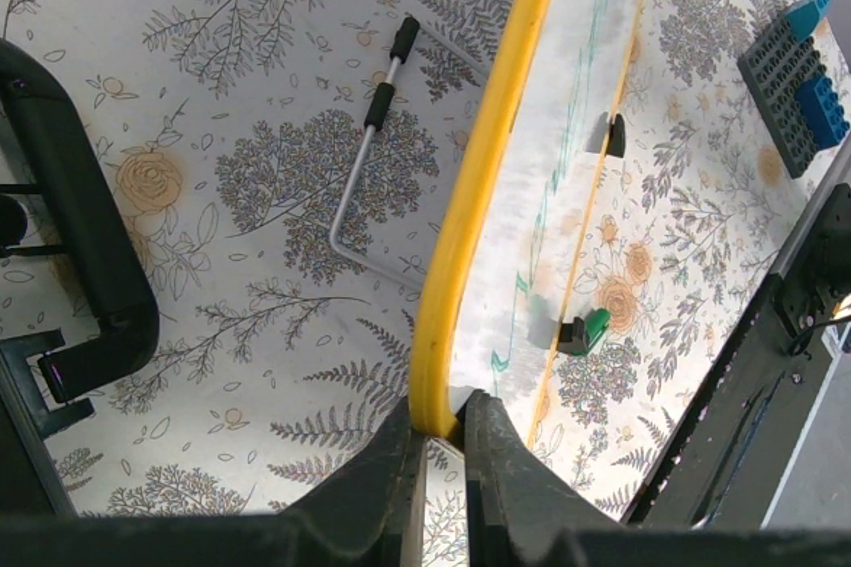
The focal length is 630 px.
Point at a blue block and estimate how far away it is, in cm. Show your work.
Position in the image: (822, 112)
Edge pixels: (809, 79), (836, 143)
Apparent size = √((836 - 809)² + (143 - 79)²) = 69 px
Actual size ≈ 6.8 cm
Depth = focal length · actual size / apparent size = 630 · 6.8 / 69 = 62.1 cm
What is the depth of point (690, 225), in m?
0.510
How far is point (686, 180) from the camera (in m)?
0.511
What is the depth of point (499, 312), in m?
0.160
